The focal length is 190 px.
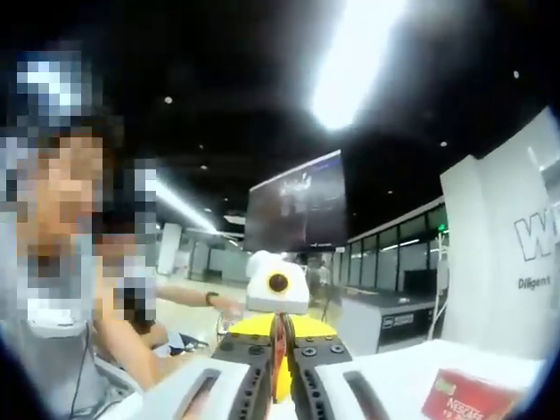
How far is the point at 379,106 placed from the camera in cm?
145.1

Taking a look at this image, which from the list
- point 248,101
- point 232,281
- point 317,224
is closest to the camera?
point 317,224

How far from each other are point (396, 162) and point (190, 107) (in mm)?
2626

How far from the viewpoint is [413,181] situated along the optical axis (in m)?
2.345

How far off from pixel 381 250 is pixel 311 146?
11.291 feet

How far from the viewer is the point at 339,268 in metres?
5.229

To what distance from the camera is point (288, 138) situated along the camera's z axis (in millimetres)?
2139

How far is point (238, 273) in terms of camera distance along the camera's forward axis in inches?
177.46

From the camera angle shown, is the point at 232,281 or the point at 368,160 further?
the point at 232,281

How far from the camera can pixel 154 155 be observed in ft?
8.286

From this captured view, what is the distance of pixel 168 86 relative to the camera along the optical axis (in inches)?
54.81

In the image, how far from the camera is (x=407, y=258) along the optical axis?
319.0 cm

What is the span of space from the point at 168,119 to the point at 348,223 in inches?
94.42

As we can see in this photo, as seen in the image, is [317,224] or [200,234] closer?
[317,224]

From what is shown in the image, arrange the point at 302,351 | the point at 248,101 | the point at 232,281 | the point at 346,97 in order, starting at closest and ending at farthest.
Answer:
1. the point at 302,351
2. the point at 346,97
3. the point at 248,101
4. the point at 232,281

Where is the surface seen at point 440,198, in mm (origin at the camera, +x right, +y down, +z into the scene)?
(2791, -280, 2411)

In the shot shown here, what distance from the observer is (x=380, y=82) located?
1198 millimetres

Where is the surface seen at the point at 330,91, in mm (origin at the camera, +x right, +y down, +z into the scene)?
(407, -992, 1295)

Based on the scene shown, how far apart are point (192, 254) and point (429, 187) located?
5474mm

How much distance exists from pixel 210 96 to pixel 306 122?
106.6 cm

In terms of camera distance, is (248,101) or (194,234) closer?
(248,101)

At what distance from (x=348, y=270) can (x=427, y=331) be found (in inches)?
138.39

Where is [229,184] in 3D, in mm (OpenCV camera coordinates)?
(-899, -470, 3272)
